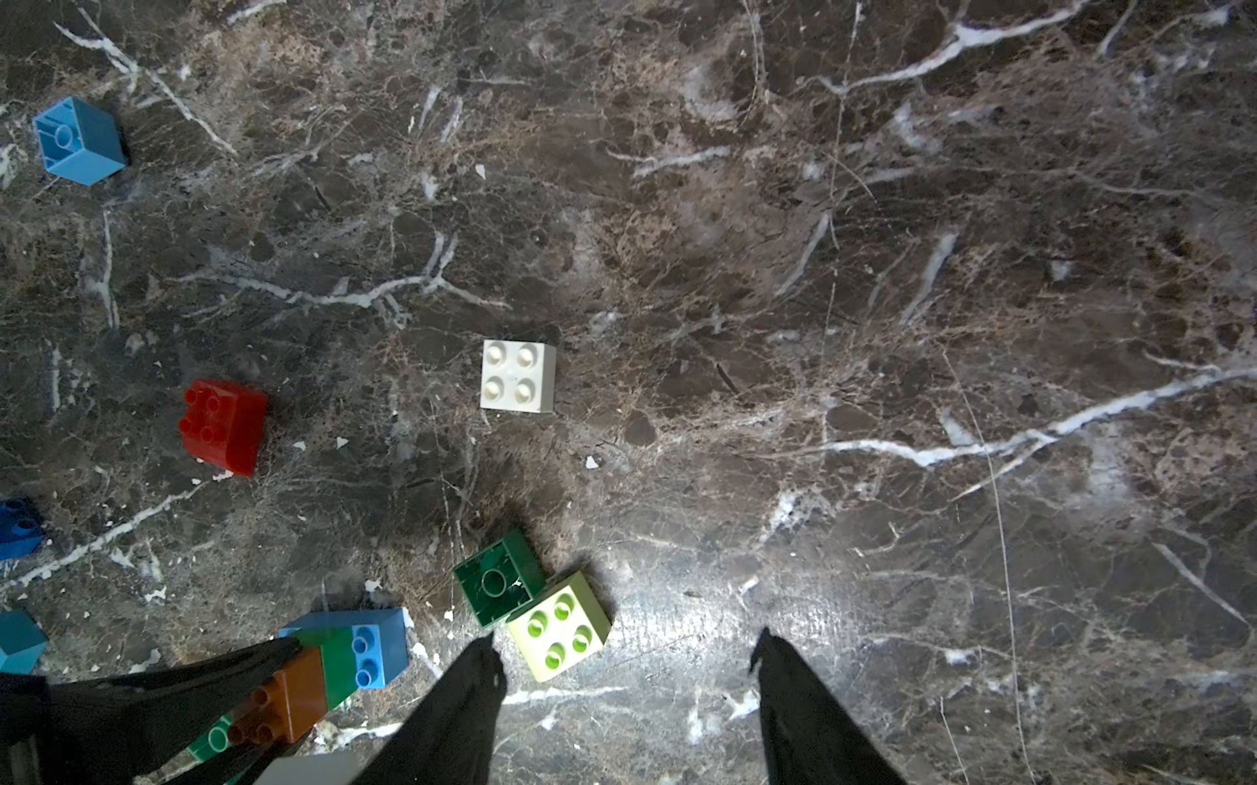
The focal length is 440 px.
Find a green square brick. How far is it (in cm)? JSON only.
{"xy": [499, 576], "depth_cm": 22.4}
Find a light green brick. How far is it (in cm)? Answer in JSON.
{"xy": [560, 630], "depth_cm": 21.3}
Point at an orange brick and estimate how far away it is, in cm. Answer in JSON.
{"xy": [285, 704], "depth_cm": 19.7}
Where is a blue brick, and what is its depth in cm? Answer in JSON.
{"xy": [382, 655], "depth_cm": 23.1}
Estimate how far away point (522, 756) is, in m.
0.239
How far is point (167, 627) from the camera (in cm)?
28.2
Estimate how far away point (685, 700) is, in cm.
22.2
